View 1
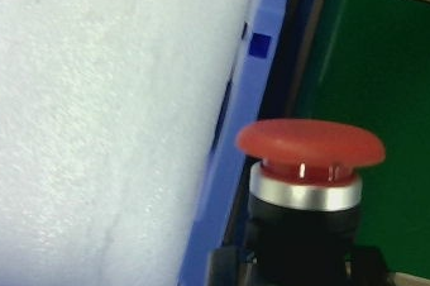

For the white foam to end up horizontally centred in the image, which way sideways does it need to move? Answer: Right
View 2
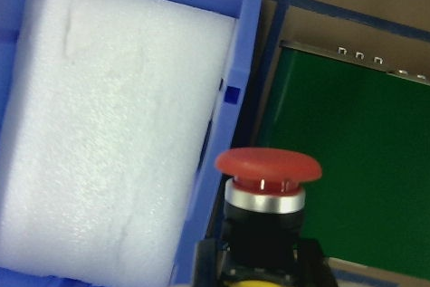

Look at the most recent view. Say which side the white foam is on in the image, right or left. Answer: Left
